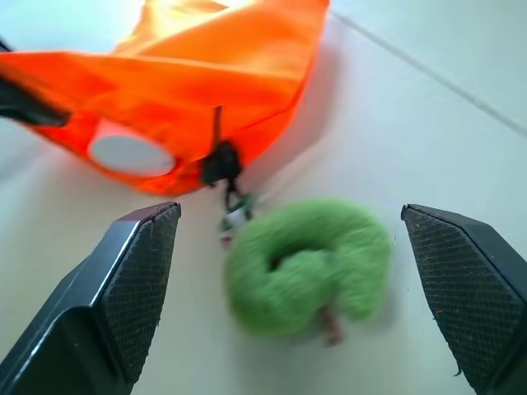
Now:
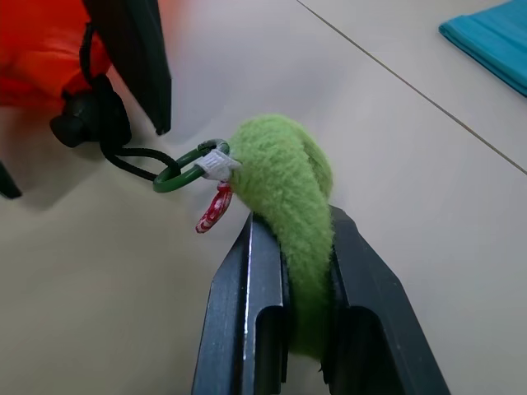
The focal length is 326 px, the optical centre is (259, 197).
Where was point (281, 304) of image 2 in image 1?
on the gripper
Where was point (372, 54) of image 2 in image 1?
out of view
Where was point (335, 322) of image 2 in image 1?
on the gripper
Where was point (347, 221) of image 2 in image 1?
on the gripper
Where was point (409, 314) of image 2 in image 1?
on the gripper
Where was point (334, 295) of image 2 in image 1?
on the gripper
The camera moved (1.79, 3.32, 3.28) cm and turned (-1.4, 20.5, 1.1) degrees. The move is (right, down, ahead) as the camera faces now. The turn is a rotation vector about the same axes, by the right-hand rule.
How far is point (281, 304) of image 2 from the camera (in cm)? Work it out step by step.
Same point in image 1: it moves with the camera, so can't triangulate
Estimated depth ~ 5.7 cm
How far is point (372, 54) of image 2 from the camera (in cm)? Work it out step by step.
Same point in image 1: out of view, so can't triangulate
Estimated depth ~ 20.9 cm
